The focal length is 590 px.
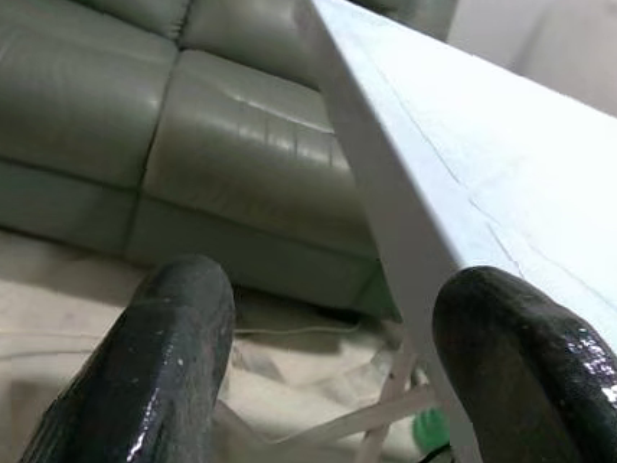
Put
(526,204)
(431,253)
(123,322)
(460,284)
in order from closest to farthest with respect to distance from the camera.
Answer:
(123,322) < (460,284) < (431,253) < (526,204)

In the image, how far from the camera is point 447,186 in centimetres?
33.7

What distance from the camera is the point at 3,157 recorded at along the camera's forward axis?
0.973 meters

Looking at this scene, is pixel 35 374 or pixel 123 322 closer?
pixel 123 322

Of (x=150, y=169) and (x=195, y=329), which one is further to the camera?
(x=150, y=169)

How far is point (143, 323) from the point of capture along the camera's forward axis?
7.3cm

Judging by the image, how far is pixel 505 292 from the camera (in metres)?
0.090

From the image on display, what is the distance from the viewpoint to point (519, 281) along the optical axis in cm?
9.5

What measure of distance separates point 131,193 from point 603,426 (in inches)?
40.91

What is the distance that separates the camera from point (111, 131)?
0.941 metres

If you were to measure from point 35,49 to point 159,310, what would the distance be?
993mm

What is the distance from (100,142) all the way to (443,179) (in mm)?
742

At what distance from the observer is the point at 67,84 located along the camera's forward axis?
3.009 feet

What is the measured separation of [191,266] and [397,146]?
27.9 centimetres

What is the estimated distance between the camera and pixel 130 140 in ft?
3.120

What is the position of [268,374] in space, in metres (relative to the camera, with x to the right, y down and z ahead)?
(-0.076, 0.277, 1.137)

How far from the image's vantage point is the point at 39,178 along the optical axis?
3.319 feet

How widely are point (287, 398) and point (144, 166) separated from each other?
0.501 meters

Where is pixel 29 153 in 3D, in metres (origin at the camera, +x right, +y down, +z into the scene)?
(-0.460, -0.129, 0.958)

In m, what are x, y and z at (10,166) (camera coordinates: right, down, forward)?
(-0.510, -0.111, 0.992)

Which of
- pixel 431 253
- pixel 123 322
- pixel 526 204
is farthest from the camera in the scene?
pixel 526 204

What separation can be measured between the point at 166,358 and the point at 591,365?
0.161ft

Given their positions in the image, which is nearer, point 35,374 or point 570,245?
point 570,245
